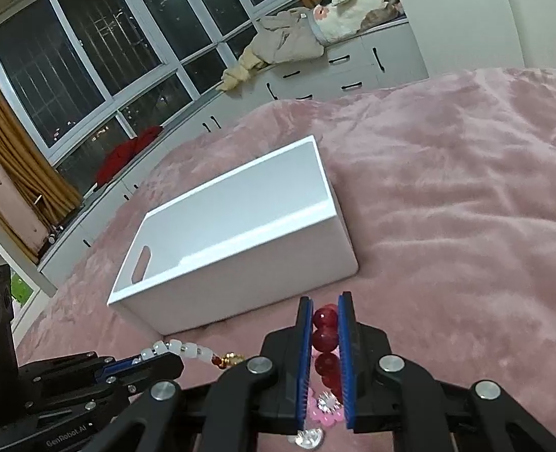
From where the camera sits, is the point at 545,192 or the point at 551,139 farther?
the point at 551,139

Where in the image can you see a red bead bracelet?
(325, 334)

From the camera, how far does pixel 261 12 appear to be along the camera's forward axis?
81.11 inches

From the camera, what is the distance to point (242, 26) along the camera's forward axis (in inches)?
89.85

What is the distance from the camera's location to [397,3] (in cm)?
112.1

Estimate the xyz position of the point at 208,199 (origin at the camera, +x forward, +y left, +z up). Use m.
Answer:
(0.440, 0.101, 0.038)

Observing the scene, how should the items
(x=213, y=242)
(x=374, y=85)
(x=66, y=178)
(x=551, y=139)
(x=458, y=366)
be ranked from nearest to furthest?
(x=458, y=366) → (x=551, y=139) → (x=213, y=242) → (x=374, y=85) → (x=66, y=178)

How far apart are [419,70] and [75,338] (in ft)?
5.354

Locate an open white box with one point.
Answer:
[235,242]

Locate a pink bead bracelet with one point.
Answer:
[323,415]

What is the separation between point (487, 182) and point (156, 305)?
397mm

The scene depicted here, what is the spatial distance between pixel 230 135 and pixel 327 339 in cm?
71.7

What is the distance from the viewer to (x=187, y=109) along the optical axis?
225.2cm

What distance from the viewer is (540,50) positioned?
2.064 ft

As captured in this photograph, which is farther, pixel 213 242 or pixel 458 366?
pixel 213 242

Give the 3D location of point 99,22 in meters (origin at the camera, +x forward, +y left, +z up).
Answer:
(1.800, 1.530, 1.600)

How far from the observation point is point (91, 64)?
1.850m

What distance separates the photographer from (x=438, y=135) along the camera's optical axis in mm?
374

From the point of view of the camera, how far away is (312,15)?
4.446ft

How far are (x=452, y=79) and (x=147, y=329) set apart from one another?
663 millimetres
